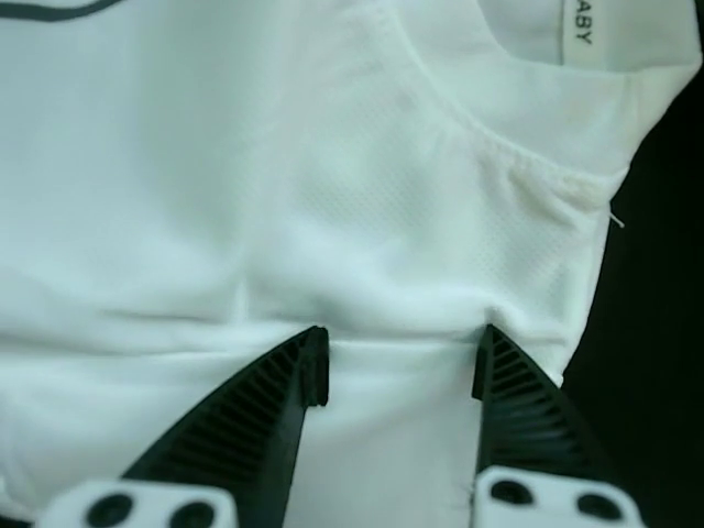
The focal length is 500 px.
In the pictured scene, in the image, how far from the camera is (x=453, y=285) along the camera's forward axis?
144 millimetres

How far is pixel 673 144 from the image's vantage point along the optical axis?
0.125 m

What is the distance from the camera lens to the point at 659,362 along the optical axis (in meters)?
0.133

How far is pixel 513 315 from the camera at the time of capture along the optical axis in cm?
14.3

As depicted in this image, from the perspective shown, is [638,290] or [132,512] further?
[638,290]

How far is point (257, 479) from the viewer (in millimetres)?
97

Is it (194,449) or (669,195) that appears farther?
(669,195)

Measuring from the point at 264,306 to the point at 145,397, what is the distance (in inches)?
1.70

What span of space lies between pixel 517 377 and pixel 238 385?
0.066m

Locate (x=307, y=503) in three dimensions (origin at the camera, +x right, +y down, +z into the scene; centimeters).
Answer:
(-1.2, 7.4, 15.1)

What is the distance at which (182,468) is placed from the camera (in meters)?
0.097

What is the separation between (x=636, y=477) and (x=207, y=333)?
0.127 metres

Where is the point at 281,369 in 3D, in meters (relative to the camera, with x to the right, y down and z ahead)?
(-0.017, 0.028, 0.126)

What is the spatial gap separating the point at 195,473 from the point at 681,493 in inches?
5.18

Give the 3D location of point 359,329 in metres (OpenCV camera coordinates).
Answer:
(0.004, 0.021, 0.145)

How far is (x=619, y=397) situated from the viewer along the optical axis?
0.439ft

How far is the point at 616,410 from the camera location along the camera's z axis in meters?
0.134

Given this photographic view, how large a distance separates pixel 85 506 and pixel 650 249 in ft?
0.447

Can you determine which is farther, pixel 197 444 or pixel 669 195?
pixel 669 195

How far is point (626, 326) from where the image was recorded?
0.131 meters

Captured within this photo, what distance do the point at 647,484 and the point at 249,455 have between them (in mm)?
111
